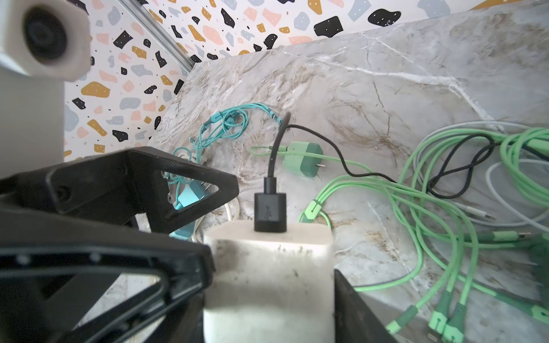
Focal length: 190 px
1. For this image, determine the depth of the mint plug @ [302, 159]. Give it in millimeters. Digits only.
263
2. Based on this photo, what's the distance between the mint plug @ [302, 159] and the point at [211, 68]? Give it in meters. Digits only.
0.492
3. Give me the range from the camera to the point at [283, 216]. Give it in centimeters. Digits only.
8.4
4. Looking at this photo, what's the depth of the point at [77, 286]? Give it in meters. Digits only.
0.090
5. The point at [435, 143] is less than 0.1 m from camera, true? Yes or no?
No
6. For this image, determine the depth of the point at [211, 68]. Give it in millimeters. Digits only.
597
